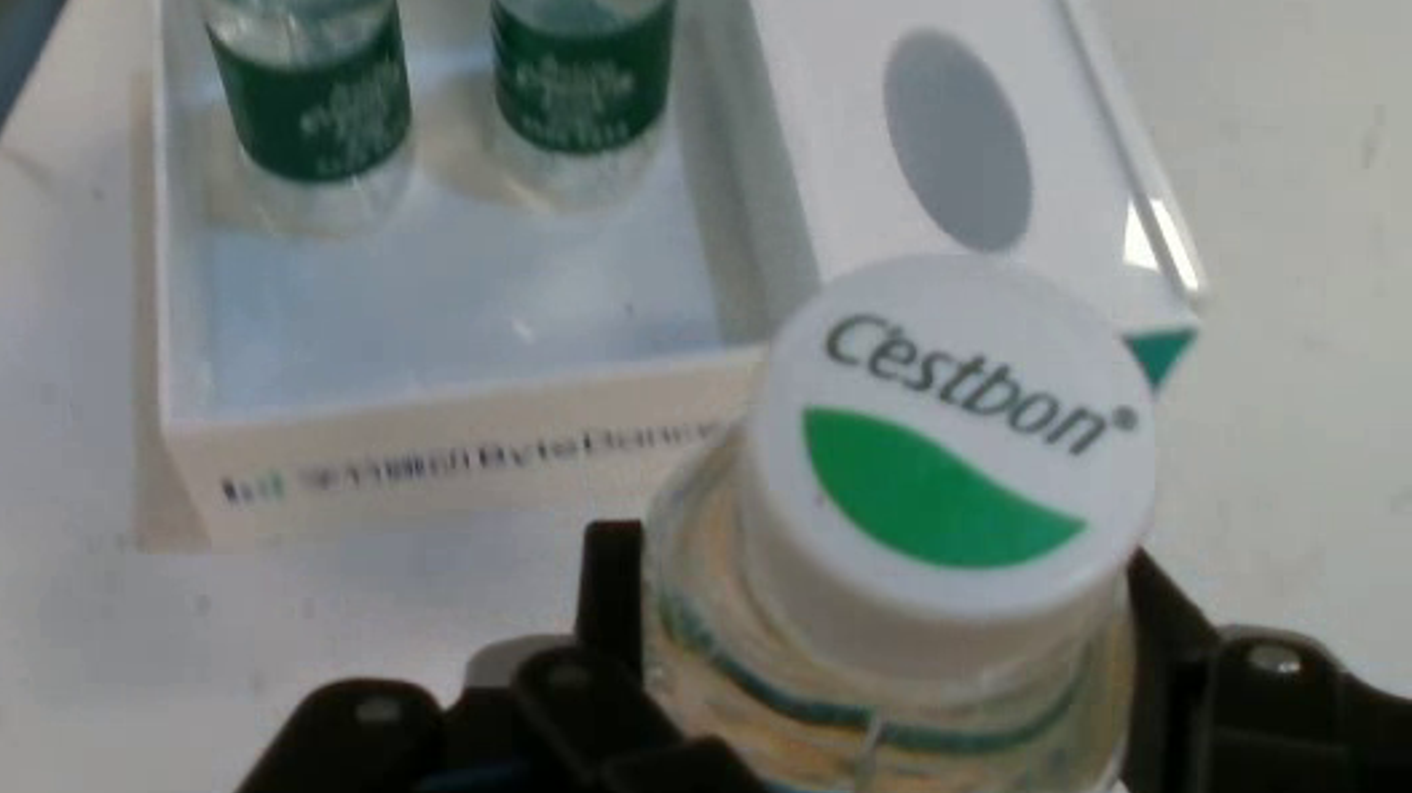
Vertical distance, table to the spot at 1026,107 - 7 cm
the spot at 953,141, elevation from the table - 7 cm
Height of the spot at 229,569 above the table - 0 cm
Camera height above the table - 47 cm
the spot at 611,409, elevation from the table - 6 cm
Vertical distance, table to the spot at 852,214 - 7 cm
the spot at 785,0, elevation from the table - 8 cm
